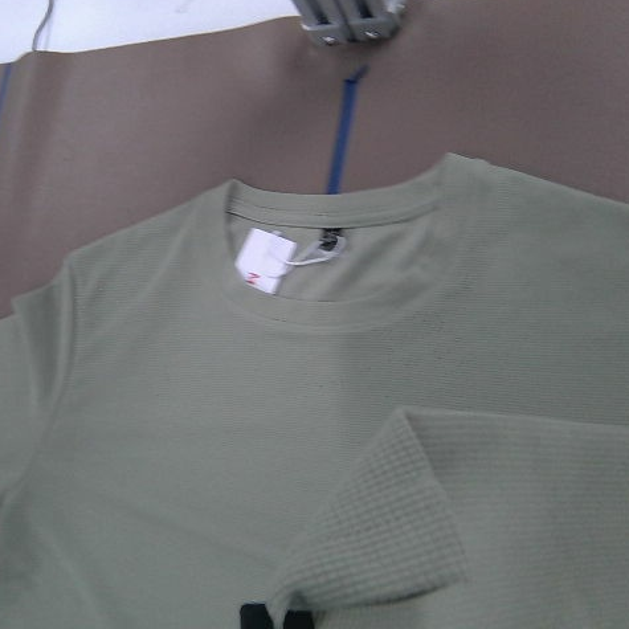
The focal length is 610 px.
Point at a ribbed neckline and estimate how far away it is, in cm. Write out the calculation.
Position in the image: (450, 191)
Edge pixels: (205, 265), (470, 234)
Apparent span = √((470 - 205)² + (265 - 234)²) = 267 px
True span ≈ 19.4 cm
Depth = focal length × true span / apparent span = 610 × 19.4 / 267 = 44.3 cm
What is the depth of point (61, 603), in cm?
47.0
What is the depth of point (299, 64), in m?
0.483
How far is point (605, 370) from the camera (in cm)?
33.9
